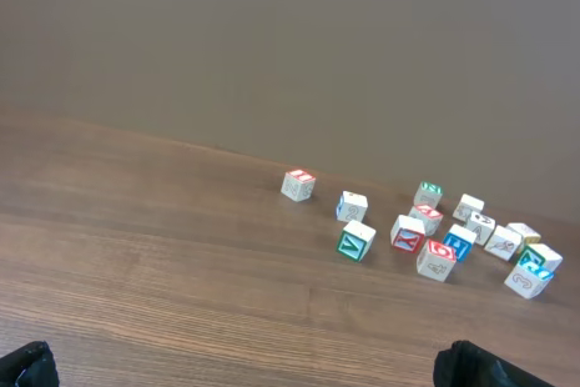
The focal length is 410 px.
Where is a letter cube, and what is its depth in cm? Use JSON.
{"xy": [435, 260], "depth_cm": 43.7}
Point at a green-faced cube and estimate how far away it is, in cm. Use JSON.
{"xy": [539, 255], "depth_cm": 47.9}
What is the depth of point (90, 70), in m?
0.570
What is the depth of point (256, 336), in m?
0.327
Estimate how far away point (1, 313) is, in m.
0.295
